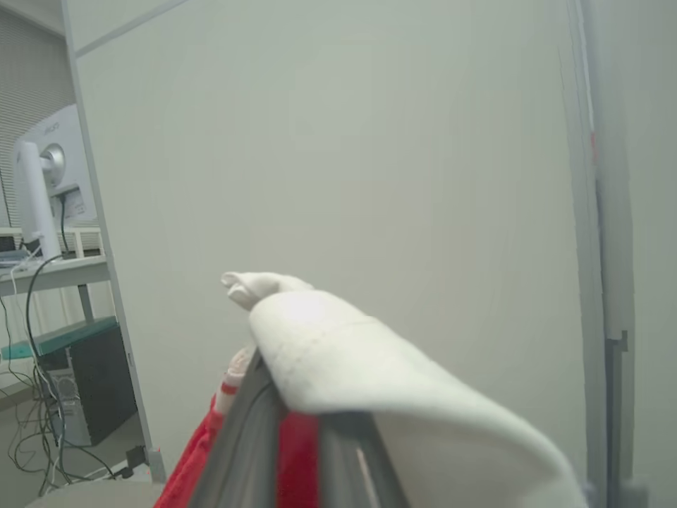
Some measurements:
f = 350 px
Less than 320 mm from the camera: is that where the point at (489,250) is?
No
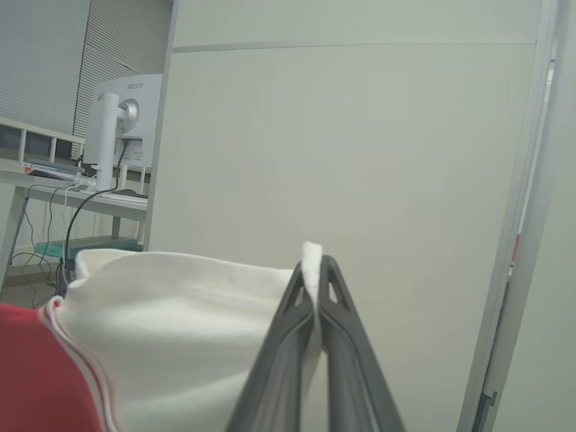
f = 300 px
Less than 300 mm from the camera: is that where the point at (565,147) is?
No
